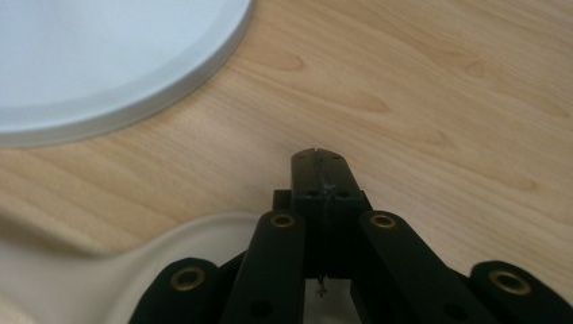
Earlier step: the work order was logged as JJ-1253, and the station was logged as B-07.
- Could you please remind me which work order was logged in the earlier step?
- Work order JJ-1253.
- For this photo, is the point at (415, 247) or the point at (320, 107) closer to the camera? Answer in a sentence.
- The point at (415, 247) is closest.
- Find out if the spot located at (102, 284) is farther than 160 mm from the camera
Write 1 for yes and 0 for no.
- 0
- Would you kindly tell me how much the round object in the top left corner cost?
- Sorry, the photo can't show its price.
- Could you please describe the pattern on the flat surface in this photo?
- It has a light brown wood-grain pattern with wavy streaks.
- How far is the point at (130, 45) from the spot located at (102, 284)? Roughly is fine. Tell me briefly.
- Straight line: 105 mm.
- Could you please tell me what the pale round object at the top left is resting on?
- The pale round object is resting on a tabletop-like surface.
